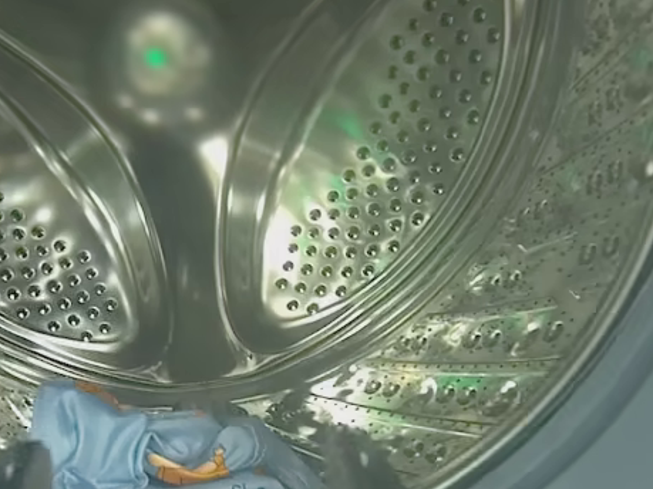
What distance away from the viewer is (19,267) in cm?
43.3

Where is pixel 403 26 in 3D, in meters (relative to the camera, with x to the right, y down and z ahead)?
(0.042, -0.126, 0.440)

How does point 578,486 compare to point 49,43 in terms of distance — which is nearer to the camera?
point 578,486

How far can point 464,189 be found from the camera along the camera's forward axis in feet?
1.634

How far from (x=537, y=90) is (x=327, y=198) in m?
0.142

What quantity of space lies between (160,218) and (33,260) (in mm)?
87

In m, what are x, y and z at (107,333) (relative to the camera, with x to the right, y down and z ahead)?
(-0.151, 0.061, 0.469)

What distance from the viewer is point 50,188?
0.425 metres

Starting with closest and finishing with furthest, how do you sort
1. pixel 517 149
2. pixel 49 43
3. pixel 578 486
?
1. pixel 578 486
2. pixel 49 43
3. pixel 517 149

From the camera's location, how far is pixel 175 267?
1.534 feet

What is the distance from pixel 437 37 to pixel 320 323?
20.2 cm

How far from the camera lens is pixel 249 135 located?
1.443 ft

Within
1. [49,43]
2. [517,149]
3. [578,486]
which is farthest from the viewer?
[517,149]

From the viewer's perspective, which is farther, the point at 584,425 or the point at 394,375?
the point at 394,375

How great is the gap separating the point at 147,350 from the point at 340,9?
9.92 inches

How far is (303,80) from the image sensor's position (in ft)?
1.429

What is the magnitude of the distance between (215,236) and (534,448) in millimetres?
275

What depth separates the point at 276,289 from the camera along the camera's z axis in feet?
1.617

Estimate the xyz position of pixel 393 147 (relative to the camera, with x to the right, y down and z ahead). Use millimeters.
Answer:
(41, -61, 474)

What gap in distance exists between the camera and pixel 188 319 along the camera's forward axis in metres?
0.485

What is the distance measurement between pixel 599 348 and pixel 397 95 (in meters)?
0.259

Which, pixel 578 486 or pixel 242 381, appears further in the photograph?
pixel 242 381

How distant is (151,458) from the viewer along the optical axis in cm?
31.7
